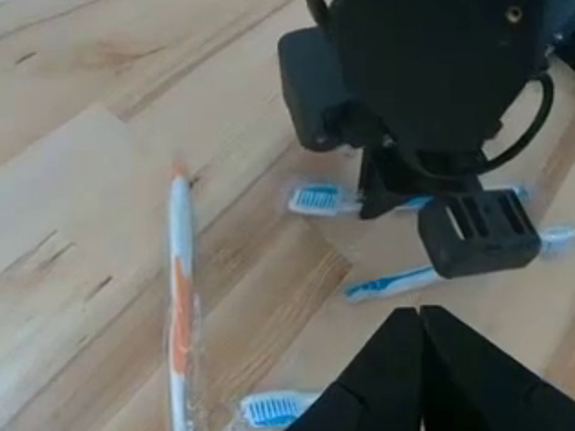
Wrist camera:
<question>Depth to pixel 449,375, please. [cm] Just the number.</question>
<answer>7.6</answer>
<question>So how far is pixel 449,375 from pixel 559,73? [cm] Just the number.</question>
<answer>48.3</answer>
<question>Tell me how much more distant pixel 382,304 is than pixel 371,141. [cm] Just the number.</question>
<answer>7.7</answer>
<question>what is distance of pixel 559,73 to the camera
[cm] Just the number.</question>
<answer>48.5</answer>
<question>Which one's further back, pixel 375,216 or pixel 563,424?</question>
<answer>pixel 375,216</answer>
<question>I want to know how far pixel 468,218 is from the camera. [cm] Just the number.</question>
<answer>26.9</answer>
